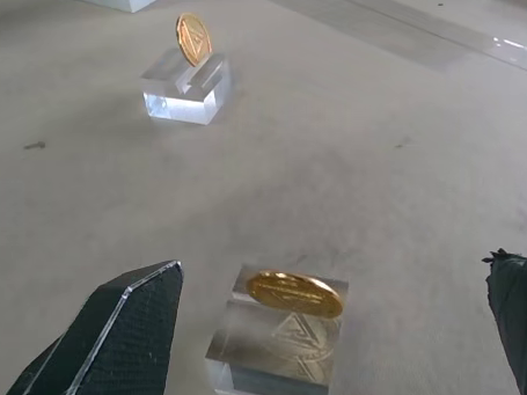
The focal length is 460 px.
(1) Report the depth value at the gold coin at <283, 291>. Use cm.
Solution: 11.8
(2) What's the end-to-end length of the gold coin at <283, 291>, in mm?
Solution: 25
